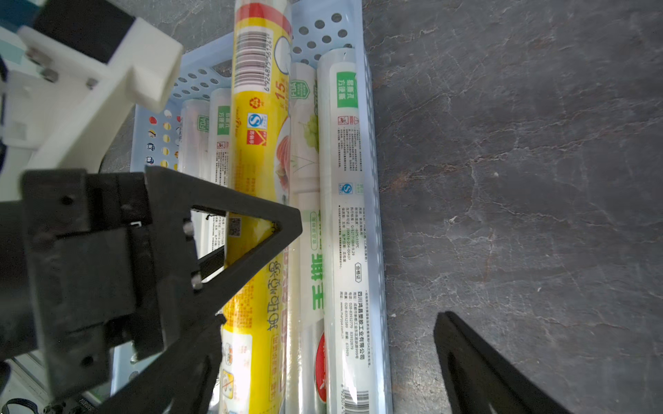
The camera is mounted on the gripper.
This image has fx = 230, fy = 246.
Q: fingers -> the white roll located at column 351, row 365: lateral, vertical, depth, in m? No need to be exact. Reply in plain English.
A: Move the gripper 0.02 meters right, 0.09 meters down and 0.04 meters forward.
